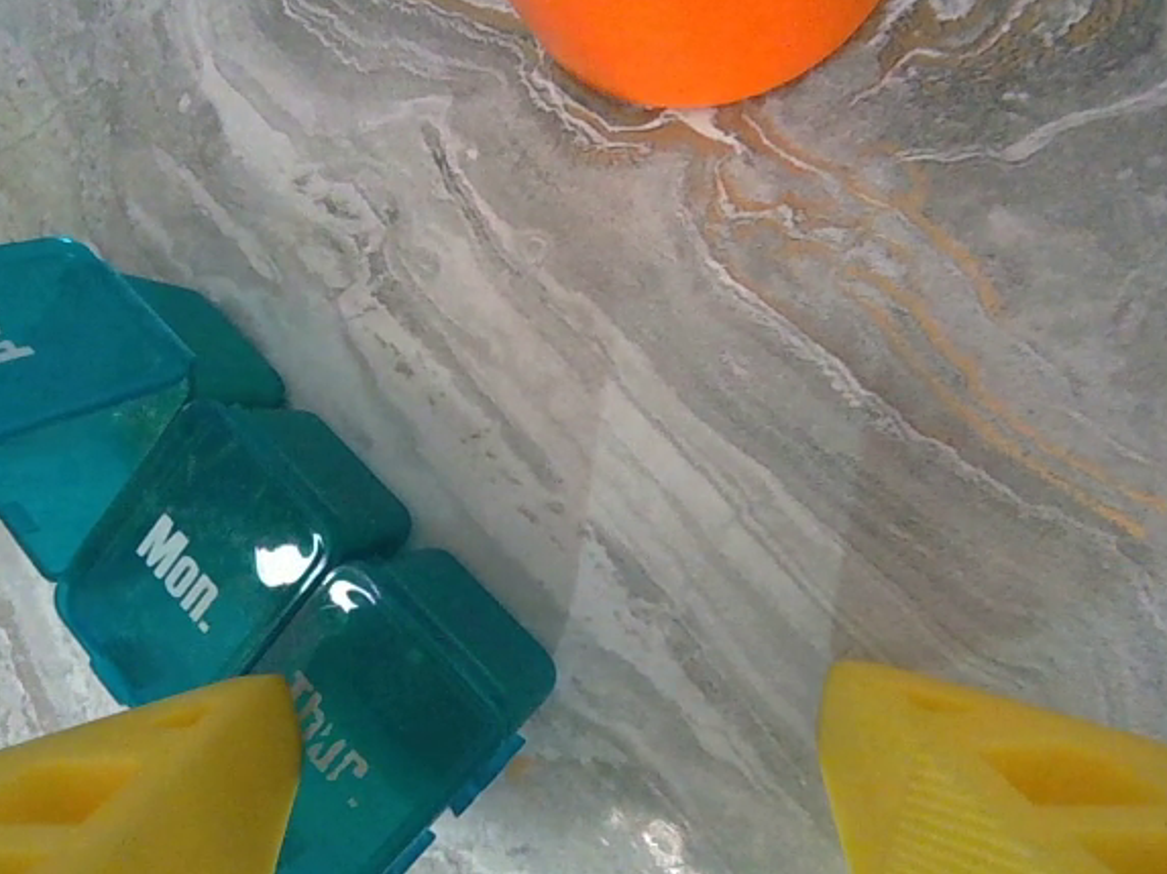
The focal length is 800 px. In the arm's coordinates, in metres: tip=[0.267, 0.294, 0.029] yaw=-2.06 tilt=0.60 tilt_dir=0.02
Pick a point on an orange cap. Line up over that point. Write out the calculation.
Orange cap: pixel (664, 9)
Where the gripper would land: (590, 676)
Gap right in the image: about 0.019 m
Gap up in the image: about 0.073 m
Image right, in the arm's axes = (cos(yaw), sin(yaw)) = (cos(-2.06), sin(-2.06)) = (-0.470, -0.883)
Image up, in the arm's axes = (-sin(yaw), cos(yaw)) = (0.883, -0.470)
Move = gap right * image right + gap up * image up = 0.019 * (-0.470, -0.883) + 0.073 * (0.883, -0.470) = (0.056, -0.051) m
Target = tip + move = (0.267, 0.294) + (0.056, -0.051) = (0.323, 0.243) m
Distance to move = sqrt(0.056^2 + (-0.051)^2) = 0.076 m
Lined up before the move (within 0.02 m)? 0.076 >= 0.02, so no
